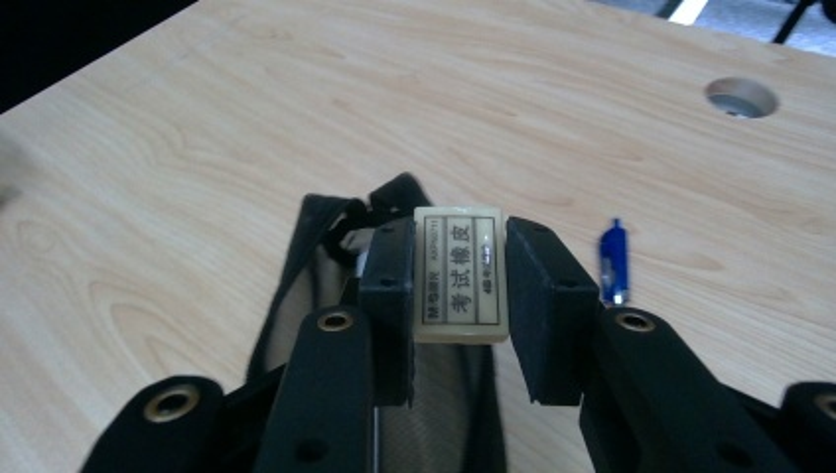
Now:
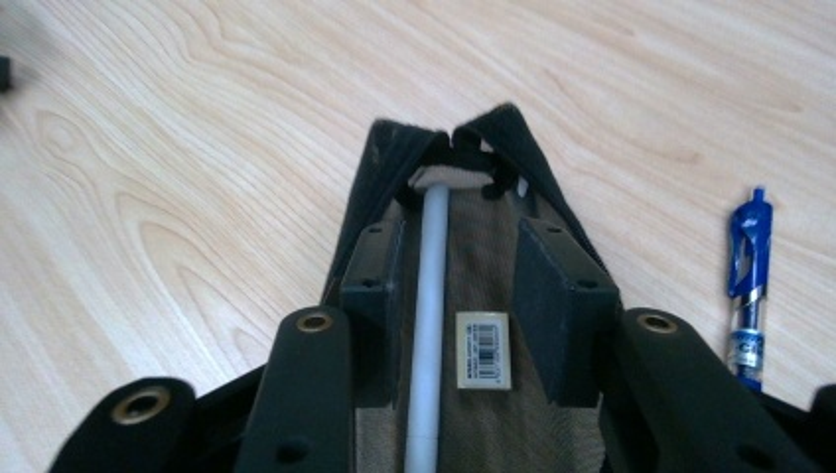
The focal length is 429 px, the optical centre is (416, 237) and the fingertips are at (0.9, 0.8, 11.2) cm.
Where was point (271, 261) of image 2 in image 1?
[230, 323]
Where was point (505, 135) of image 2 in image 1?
[406, 197]
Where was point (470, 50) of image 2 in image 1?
[389, 138]
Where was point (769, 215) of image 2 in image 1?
[624, 237]
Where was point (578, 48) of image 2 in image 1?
[474, 129]
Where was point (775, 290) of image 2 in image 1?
[638, 294]
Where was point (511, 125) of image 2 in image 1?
[410, 189]
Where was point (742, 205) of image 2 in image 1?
[606, 233]
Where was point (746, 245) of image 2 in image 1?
[611, 262]
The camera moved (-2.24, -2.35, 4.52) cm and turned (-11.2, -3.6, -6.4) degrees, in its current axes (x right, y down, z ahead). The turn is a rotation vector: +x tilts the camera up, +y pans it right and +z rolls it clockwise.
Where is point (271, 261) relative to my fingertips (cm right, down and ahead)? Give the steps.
Same point in image 1: (230, 323)
Lens distortion: small
With the camera's turn undone = (230, 323) rotated by (11.2, 3.6, 6.4) degrees = (260, 218)
Shift in y = 218 - 261 = -43 px
Pixels from centre = 218 - 237 = -19 px
Depth = (focal length · move down - pixels from centre · move ahead) / shift = (429 · (-2.35) - (-19) · 4.52) / (-43) = (-1008.15 - (-85.88)) / (-43) = -922.27 / (-43) = 21.4 cm
Right of the camera = (x - centre x) · depth / focal length = (271 - 416) · 21.4 / 429 = -7.2 cm
Down from the camera = (y - centre y) · depth / focal length = (261 - 237) · 21.4 / 429 = 1.2 cm
From the fingertips = (right, down, depth) - fingertips = (-7.2, 1.2, 21.4) - (0.9, 0.8, 11.2) = (-8.1, 0.4, 10.2) cm
Between the fingers? no
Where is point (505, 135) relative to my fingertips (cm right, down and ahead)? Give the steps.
Same point in image 1: (406, 197)
Lens distortion: small
With the camera's turn undone = (406, 197) rotated by (11.2, 3.6, 6.4) degrees = (443, 110)
Shift in x = 443 - 505 = -62 px
Pixels from centre = 443 - 416 = 27 px
Depth = (focal length · move right - pixels from centre · move ahead) / shift = (429 · (-2.24) - 27 · 4.52) / (-62) = (-960.96 - 122.04) / (-62) = -1083 / (-62) = 17.5 cm
Right of the camera = (x - centre x) · depth / focal length = (505 - 416) · 17.5 / 429 = 3.6 cm
Down from the camera = (y - centre y) · depth / focal length = (135 - 237) · 17.5 / 429 = -4.2 cm
From the fingertips = (right, down, depth) - fingertips = (3.6, -4.2, 17.5) - (0.9, 0.8, 11.2) = (2.7, -5.0, 6.3) cm
Between the fingers? no
